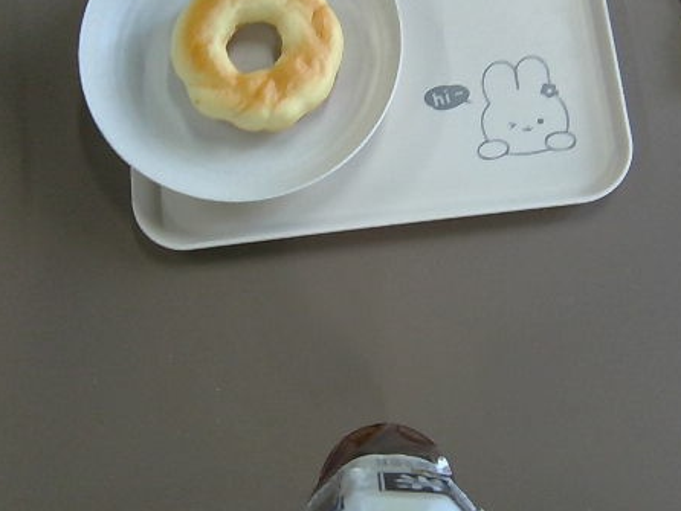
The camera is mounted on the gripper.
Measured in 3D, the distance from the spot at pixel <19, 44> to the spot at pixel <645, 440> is 471 mm.
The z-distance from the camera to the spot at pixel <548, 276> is 427 mm.
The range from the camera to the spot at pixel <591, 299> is 424 mm.
